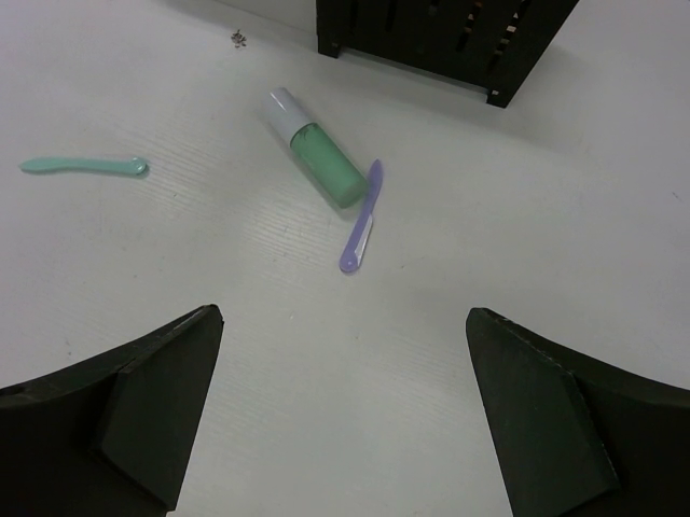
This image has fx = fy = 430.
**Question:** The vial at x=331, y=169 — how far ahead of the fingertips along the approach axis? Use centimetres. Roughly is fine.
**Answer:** 19 centimetres

